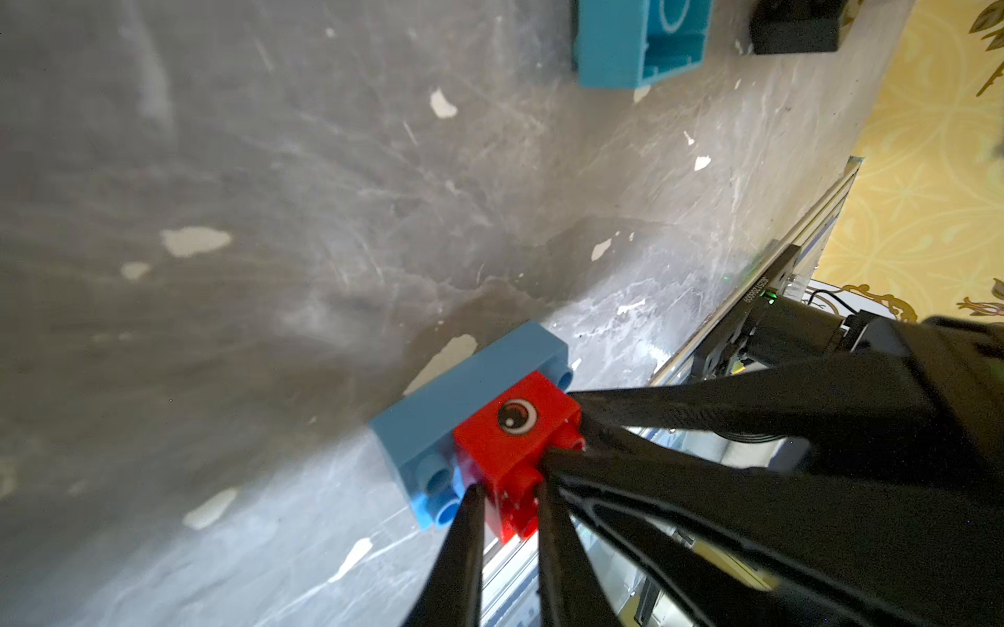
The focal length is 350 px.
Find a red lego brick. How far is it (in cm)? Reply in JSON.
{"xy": [531, 419], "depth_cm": 10.1}
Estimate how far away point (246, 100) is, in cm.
5.8
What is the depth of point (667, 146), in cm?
14.6
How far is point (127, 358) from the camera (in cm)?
6.0
